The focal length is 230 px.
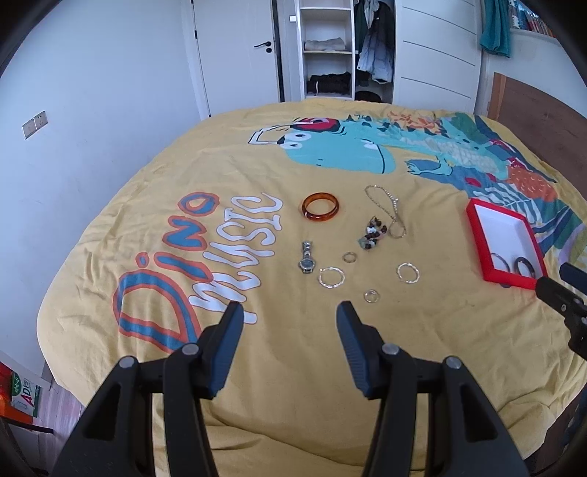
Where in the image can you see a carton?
[22,396]

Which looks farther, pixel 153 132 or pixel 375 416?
pixel 153 132

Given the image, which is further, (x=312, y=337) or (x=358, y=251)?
(x=358, y=251)

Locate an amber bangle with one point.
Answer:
(320, 206)

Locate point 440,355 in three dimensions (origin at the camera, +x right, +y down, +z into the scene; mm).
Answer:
(202, 146, 229)

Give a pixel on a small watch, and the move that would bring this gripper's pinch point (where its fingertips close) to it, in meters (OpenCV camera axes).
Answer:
[306, 257], offset (0.027, -0.018, 0.234)

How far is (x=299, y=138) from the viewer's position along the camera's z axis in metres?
0.691

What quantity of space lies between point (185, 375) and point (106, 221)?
0.652 meters

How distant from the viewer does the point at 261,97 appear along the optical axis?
1.743 metres

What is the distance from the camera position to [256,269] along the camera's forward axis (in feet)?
1.119

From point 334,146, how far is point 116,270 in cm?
66.5

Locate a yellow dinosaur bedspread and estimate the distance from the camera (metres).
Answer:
[312,379], 0.231 metres

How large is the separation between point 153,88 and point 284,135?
5.120 feet

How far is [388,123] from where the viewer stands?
31.60 inches

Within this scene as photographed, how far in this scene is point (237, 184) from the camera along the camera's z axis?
509 millimetres

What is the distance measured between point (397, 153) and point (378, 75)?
1.104 meters

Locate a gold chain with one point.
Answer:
(389, 209)

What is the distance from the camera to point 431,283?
307 millimetres

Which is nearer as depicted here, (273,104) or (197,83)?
(273,104)

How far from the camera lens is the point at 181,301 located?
0.991 feet

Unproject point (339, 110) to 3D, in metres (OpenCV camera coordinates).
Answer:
(0.234, -0.656, 0.919)

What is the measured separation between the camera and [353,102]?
102.2 cm
